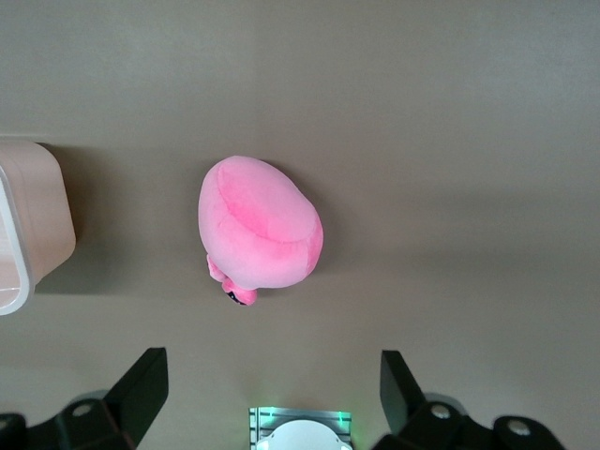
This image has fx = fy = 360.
[request] what correction lines the end effector up with the hot-pink toy? horizontal and vertical
[cm] No need to be exact.
[reply] Left: 3 cm, then up: 3 cm.
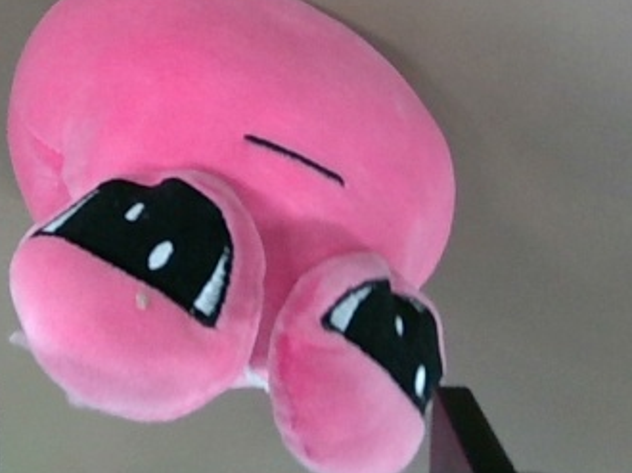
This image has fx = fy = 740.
[request] what correction lines the end effector up with the toy at (228, 225)? horizontal and vertical
[cm] No need to be exact.
[reply] Right: 0 cm, then up: 3 cm.
